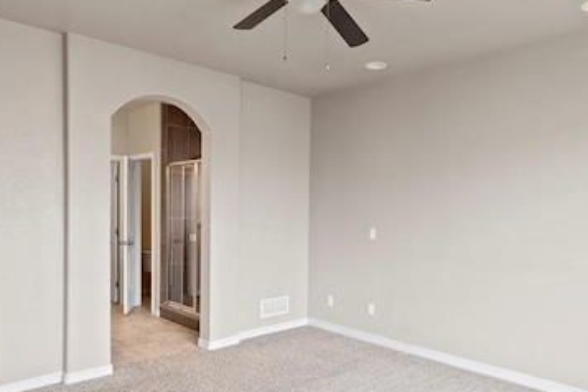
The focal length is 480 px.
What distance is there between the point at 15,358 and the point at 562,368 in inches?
165

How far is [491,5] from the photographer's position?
10.3 ft

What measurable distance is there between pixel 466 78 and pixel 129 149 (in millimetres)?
4970

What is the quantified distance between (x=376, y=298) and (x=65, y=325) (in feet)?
9.47

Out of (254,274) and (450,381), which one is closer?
(450,381)

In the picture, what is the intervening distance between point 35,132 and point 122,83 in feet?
2.64

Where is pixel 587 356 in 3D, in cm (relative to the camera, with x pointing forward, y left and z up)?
(335, -221, -121)

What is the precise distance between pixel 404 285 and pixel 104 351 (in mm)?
2797

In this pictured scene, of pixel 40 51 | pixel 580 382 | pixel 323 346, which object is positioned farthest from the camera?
pixel 323 346

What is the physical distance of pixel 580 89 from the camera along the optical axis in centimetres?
347

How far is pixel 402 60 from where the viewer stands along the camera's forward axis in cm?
433

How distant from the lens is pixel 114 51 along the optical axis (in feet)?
14.1

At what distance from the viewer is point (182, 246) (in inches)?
249

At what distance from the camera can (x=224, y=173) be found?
16.5 feet

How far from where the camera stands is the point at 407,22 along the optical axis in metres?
3.48

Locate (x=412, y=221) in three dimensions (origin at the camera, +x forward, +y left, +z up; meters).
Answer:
(4.69, -1.19, -0.26)

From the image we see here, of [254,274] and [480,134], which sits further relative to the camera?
[254,274]

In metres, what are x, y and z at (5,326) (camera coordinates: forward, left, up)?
(3.78, 2.13, -0.99)

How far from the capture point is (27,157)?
3.92 metres

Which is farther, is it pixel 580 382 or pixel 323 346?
pixel 323 346

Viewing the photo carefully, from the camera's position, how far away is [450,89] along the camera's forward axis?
4381 millimetres

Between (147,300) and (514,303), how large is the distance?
17.7 ft

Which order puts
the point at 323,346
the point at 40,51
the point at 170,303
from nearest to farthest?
the point at 40,51
the point at 323,346
the point at 170,303
